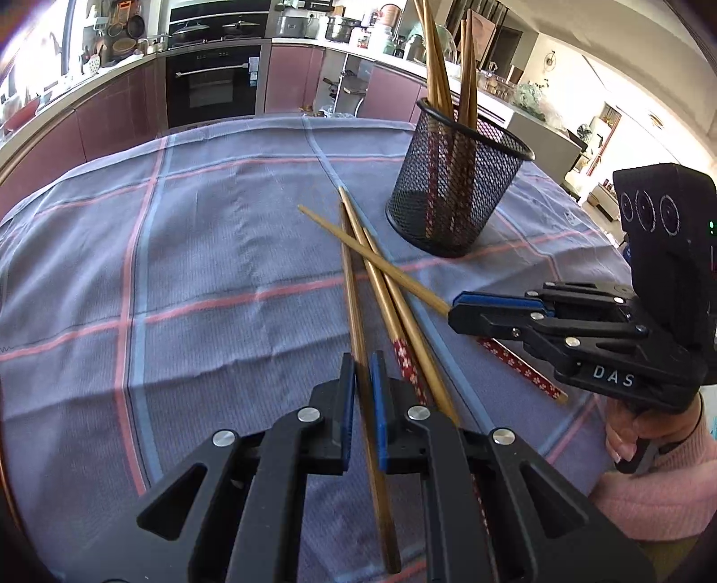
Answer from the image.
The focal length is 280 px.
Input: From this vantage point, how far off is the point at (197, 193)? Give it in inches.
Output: 7.1
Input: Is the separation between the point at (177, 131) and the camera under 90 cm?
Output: no
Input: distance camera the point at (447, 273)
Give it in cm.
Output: 18.9
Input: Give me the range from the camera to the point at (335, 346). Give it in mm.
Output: 136
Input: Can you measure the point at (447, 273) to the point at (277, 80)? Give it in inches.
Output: 91.7
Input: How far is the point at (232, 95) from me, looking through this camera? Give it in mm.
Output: 1596
